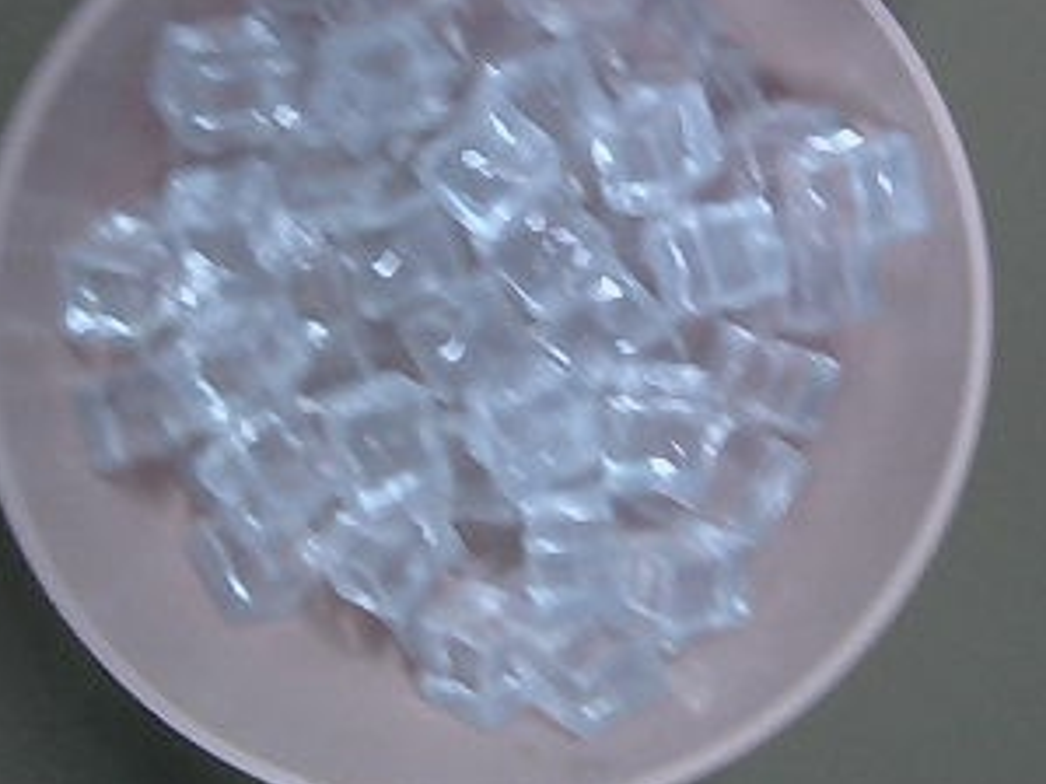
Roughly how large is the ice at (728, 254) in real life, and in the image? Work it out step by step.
True span ≈ 3.1 cm
Edge pixels: (647, 268), (785, 245)
Span in the image = √((785 − 647)² + (268 − 245)²) = 140 px
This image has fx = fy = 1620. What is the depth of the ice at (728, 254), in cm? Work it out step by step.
Depth = focal length × true span ÷ span in the image = 1620 × 3.1 ÷ 140 = 35.9 cm
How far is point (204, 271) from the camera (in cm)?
34.4
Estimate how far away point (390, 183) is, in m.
0.35
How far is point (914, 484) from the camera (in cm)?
34.0
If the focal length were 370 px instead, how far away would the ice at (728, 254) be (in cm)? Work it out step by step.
Depth = focal length × true span ÷ span in the image = 370 × 3.1 ÷ 140 = 8.2 cm
